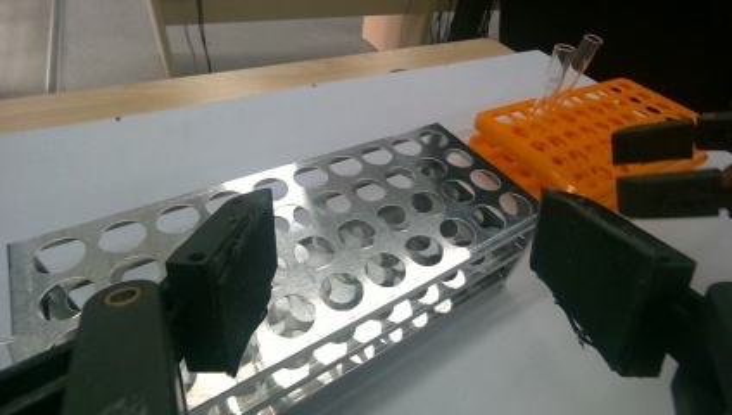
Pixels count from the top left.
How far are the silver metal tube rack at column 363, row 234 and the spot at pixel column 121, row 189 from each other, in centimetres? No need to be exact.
21 centimetres
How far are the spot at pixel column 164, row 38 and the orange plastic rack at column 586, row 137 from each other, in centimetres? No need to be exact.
153 centimetres
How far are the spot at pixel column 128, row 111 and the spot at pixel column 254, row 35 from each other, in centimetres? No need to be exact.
203 centimetres
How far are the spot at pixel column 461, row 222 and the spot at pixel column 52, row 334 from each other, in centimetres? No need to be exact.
18 centimetres
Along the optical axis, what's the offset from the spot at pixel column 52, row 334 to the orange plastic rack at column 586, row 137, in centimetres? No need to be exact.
20 centimetres
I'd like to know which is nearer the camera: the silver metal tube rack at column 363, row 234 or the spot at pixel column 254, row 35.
the silver metal tube rack at column 363, row 234
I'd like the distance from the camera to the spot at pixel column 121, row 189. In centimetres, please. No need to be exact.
28 centimetres
